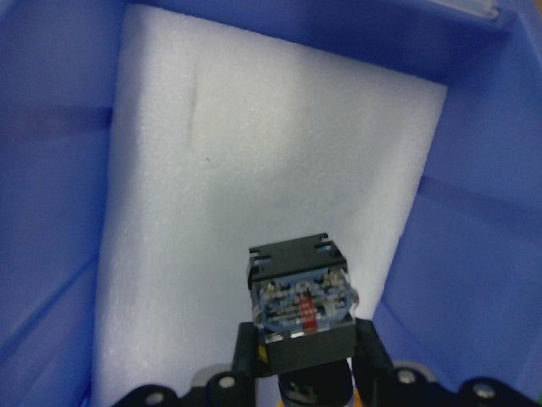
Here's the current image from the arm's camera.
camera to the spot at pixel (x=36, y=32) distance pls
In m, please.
0.142 metres.
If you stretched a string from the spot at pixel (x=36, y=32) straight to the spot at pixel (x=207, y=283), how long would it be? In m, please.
0.161 metres.
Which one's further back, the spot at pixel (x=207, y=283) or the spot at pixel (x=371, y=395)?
The spot at pixel (x=207, y=283).
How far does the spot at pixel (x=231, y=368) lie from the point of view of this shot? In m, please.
0.123 metres.
